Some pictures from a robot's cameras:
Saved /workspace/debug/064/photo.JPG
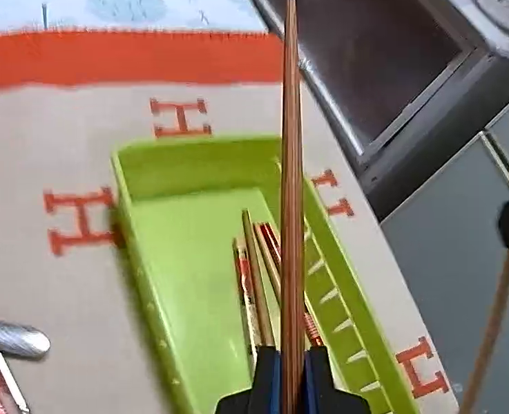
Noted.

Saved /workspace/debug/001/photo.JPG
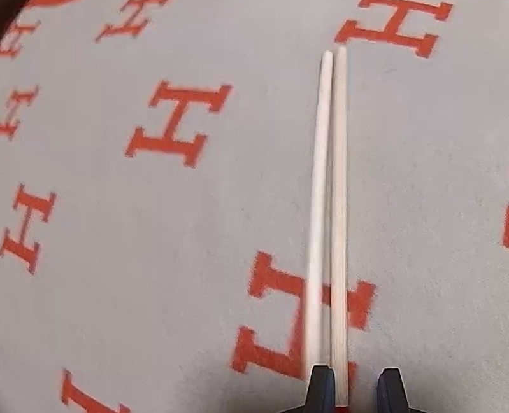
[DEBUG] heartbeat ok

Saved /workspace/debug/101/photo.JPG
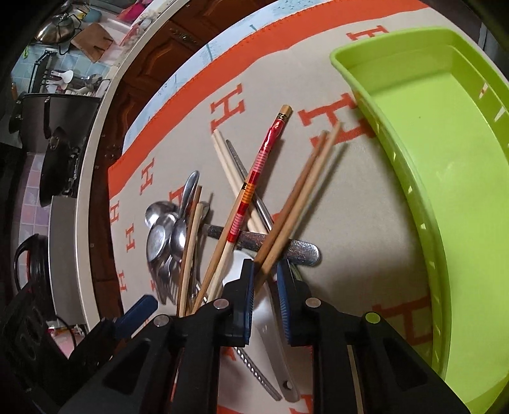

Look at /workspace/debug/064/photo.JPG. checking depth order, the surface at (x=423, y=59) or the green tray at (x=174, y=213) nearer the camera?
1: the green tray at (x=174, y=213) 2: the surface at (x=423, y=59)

1

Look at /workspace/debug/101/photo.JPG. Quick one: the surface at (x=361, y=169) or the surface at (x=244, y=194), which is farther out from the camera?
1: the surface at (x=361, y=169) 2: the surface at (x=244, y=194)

2

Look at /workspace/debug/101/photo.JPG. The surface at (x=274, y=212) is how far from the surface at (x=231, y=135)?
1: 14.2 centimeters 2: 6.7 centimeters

2

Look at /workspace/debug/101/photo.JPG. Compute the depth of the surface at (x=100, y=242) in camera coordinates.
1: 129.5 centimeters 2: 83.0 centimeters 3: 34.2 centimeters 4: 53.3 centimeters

3

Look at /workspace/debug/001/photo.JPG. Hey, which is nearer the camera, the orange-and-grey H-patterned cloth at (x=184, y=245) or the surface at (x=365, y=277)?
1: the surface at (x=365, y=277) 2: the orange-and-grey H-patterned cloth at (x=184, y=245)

1

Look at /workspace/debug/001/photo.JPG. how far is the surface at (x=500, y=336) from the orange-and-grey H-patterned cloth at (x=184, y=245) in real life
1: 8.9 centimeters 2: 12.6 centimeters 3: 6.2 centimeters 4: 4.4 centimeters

2

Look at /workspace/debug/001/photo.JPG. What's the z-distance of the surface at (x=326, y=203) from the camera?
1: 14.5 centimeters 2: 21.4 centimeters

1

